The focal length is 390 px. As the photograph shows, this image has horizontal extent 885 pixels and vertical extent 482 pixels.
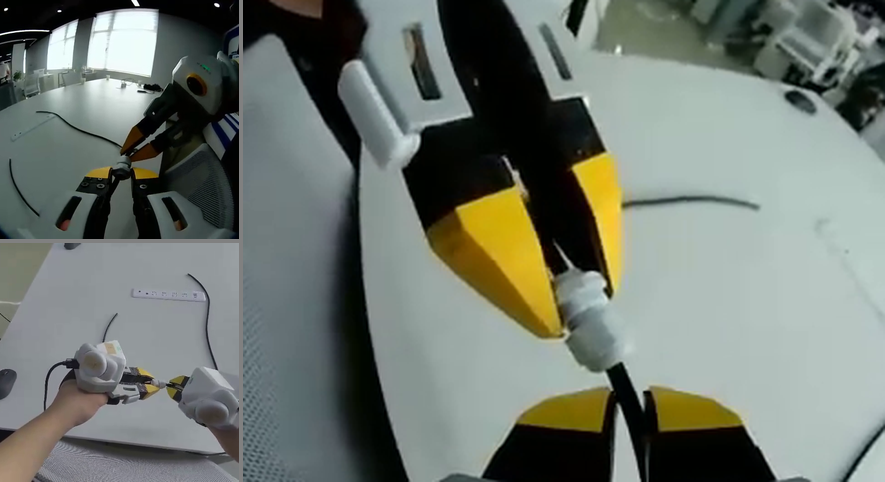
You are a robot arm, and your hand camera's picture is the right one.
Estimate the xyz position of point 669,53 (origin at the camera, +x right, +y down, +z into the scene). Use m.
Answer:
(0.808, -1.477, 2.700)

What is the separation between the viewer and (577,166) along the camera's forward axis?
124 mm

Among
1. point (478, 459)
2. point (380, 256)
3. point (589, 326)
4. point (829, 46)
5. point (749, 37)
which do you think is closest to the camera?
point (589, 326)

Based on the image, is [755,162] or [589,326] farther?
[755,162]

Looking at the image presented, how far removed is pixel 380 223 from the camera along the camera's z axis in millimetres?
314

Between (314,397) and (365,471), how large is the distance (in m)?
0.060

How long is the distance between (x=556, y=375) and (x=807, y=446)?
241 mm

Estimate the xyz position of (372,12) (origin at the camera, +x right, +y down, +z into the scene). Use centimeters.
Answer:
(-5.6, -6.1, 8.4)

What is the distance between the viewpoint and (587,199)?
124 mm

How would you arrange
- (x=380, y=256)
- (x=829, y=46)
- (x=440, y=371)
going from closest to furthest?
(x=440, y=371) < (x=380, y=256) < (x=829, y=46)

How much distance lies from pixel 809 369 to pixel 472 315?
0.327 meters

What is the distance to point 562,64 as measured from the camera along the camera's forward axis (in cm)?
13.1

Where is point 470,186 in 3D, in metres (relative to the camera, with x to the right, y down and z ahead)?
(-0.024, -0.014, 0.098)

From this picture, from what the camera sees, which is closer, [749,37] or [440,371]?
[440,371]

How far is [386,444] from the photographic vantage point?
8.77 inches

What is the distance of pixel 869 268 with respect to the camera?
1.497 feet

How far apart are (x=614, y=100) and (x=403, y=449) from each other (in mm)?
509

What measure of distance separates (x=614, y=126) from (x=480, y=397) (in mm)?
379

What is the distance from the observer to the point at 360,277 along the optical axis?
292 mm

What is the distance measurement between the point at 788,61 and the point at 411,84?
3.070 meters

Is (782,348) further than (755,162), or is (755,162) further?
(755,162)

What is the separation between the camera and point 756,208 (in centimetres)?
46.8

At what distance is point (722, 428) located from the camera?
7.6 cm
